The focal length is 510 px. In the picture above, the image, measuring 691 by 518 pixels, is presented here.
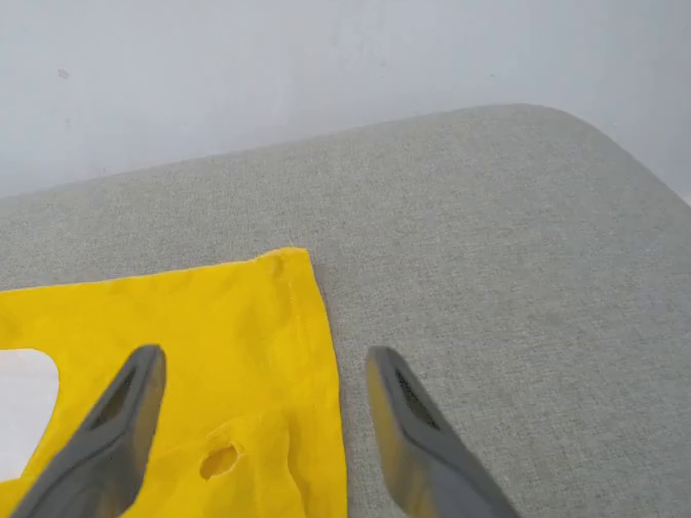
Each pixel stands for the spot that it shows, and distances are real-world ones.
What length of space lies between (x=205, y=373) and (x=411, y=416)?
0.175 m

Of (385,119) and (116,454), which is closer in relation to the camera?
(116,454)

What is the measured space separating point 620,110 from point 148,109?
537mm

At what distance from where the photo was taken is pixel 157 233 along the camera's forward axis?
1.090ft

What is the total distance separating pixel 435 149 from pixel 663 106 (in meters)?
0.403

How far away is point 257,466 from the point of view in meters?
0.198

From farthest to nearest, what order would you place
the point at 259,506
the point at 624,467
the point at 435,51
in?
the point at 435,51 → the point at 624,467 → the point at 259,506

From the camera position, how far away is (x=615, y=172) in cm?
38.8

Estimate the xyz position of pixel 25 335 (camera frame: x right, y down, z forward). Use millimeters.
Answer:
(-179, 43, 257)

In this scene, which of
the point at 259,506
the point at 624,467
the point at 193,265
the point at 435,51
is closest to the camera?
the point at 259,506

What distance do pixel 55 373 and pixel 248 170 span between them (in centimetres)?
21.2

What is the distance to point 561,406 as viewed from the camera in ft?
0.776

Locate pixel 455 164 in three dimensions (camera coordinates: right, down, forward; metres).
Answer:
(0.077, -0.067, 0.385)

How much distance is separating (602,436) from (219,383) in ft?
0.560

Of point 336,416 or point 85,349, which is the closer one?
point 336,416

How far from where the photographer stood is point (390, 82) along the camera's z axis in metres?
0.560

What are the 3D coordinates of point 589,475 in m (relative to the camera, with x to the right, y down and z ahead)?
(0.099, 0.089, 0.215)

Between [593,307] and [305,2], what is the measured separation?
1.229 feet

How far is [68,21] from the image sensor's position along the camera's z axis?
444mm

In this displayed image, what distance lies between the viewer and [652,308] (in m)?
0.282

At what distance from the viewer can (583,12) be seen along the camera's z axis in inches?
21.86

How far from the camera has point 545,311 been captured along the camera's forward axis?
0.277 m

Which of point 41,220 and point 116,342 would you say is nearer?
point 116,342
